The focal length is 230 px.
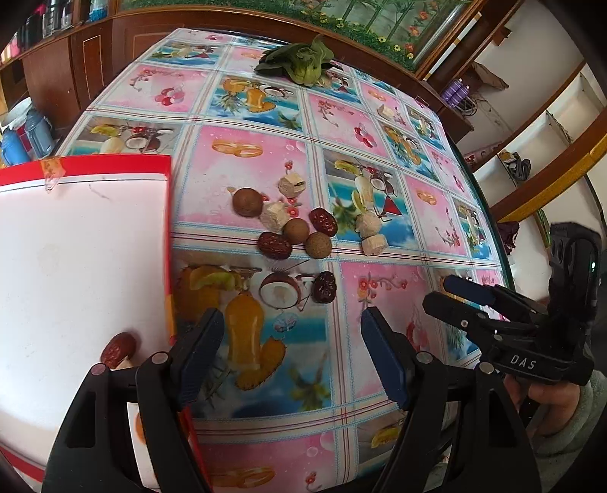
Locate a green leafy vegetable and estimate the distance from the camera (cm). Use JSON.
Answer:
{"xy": [299, 63], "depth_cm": 29.2}

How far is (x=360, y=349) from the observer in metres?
0.182

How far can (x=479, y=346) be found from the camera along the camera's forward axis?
0.339 feet

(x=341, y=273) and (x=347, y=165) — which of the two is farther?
(x=347, y=165)

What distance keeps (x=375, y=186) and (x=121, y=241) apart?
0.920 ft

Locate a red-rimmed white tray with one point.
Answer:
(76, 243)

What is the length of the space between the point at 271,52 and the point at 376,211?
301 mm

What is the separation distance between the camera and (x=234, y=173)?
0.210 meters

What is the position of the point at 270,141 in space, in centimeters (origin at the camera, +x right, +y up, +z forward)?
(-2.4, 12.2, 24.4)

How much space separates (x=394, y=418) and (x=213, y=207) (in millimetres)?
254

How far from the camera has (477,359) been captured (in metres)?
0.225

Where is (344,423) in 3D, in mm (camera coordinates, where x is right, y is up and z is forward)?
(43, -142, 148)

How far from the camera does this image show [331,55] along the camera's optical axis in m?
0.307

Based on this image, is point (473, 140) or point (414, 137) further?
point (473, 140)

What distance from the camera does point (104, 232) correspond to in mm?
136

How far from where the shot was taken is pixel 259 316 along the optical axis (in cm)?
16.6

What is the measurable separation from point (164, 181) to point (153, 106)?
13.2 cm

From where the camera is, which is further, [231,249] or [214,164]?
[214,164]

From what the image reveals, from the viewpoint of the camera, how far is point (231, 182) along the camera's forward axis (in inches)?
8.06

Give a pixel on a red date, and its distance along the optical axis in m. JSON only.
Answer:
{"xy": [118, 344], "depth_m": 0.106}
